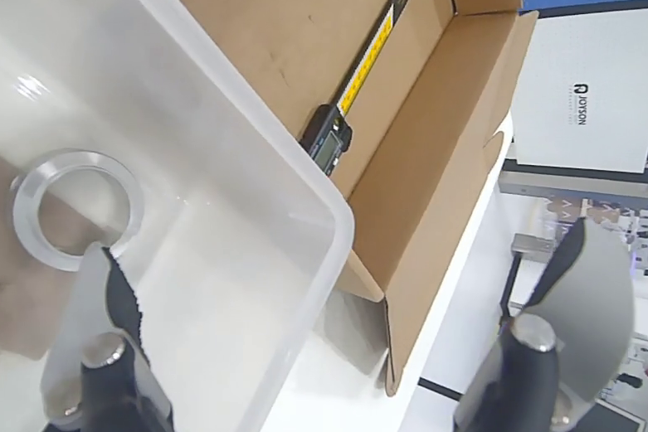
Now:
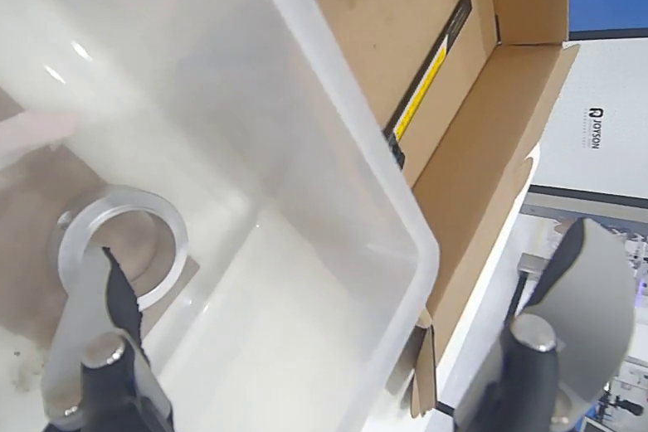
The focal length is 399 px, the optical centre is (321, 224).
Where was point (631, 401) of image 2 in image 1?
[630, 374]
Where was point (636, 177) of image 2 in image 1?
[624, 152]
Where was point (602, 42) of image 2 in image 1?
[582, 17]
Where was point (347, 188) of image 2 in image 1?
[245, 151]
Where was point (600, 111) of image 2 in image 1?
[585, 87]
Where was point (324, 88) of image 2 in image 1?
[168, 34]
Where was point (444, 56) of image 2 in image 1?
[390, 27]
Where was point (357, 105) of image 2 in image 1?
[212, 53]
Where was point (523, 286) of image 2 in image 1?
[517, 270]
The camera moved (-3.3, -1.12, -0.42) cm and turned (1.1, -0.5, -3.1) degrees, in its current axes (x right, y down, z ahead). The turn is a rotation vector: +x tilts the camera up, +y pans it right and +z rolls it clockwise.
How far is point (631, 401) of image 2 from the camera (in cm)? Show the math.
Match in image 1: (630, 374)
Lens distortion: too large to triangulate
Estimated depth ≈ 375.6 cm
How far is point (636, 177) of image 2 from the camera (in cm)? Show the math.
Match in image 1: (624, 152)
Lens distortion: too large to triangulate
Estimated depth ≈ 266.6 cm
